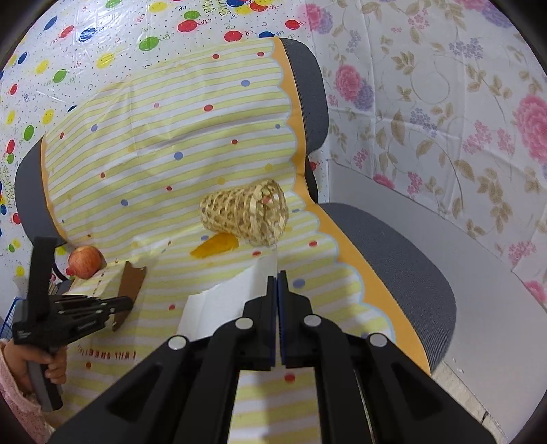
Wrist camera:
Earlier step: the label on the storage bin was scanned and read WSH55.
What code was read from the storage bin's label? WSH55
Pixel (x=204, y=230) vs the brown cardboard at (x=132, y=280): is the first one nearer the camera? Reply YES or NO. NO
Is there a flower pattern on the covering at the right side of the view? Yes, there is.
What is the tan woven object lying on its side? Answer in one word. Basket
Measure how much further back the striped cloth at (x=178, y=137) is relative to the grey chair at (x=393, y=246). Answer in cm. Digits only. 5.5
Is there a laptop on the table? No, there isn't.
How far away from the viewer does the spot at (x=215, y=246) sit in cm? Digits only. 33.2
